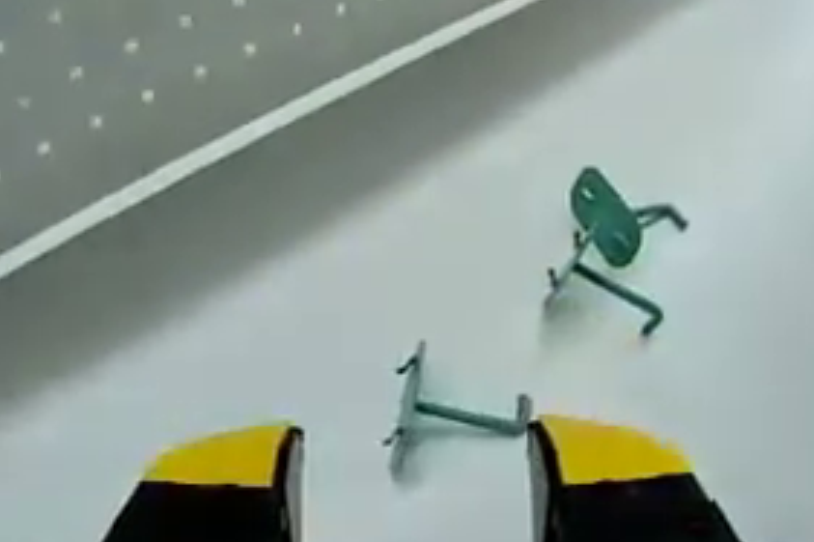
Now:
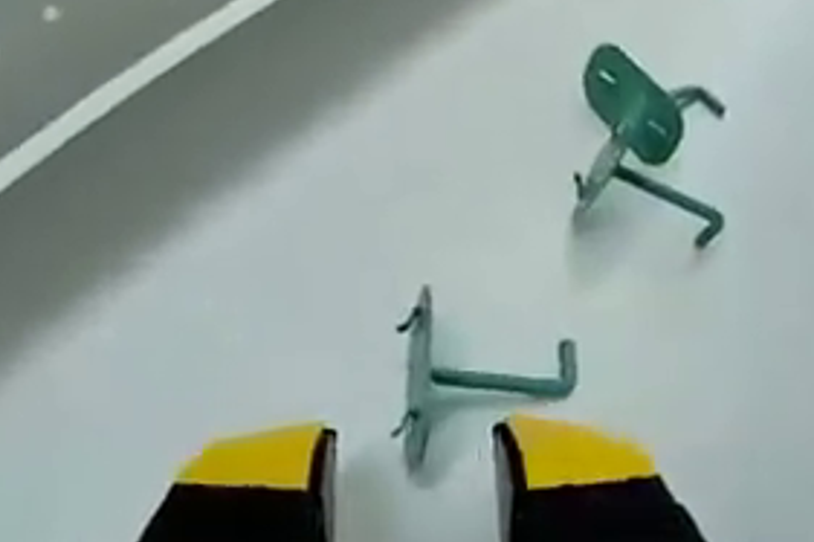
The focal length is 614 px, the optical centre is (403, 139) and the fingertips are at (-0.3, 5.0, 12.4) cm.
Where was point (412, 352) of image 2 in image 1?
[406, 389]
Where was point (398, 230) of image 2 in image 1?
[402, 299]
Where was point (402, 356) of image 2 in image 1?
[398, 392]
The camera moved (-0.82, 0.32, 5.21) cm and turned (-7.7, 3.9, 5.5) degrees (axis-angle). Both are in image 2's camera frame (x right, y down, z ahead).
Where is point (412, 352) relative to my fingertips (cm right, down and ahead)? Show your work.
Same point in image 1: (406, 389)
Lens distortion: too large to triangulate
Depth ≈ 14.2 cm
Right of the camera ≈ 0.2 cm
Down from the camera ≈ 5.1 cm
From the fingertips = (right, down, depth) - fingertips = (0.2, 5.1, 14.2) - (-0.3, 5.0, 12.4) = (0.5, 0.1, 1.8) cm
Between the fingers? no
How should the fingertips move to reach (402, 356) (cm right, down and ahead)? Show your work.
Same point in image 1: (398, 392)
Lens distortion: too large to triangulate
Depth ≈ 15.0 cm
Right of the camera ≈ 0.0 cm
Down from the camera ≈ 5.6 cm
From the fingertips = (right, down, depth) - fingertips = (0.0, 5.6, 15.0) - (-0.3, 5.0, 12.4) = (0.3, 0.6, 2.6) cm
Between the fingers? no
